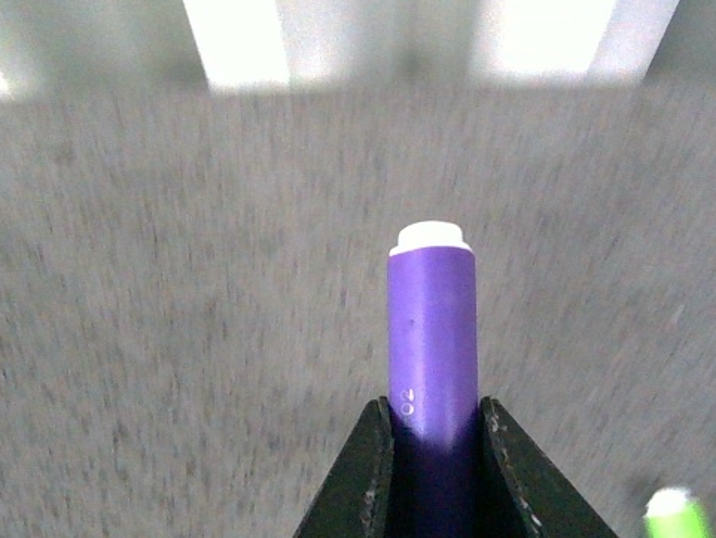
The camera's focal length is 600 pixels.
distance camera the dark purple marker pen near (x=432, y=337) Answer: 9.0 cm
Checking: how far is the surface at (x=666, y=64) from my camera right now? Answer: 31.1 cm
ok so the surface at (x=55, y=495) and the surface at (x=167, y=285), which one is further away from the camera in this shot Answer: the surface at (x=167, y=285)
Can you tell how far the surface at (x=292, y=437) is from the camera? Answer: 20.3 cm
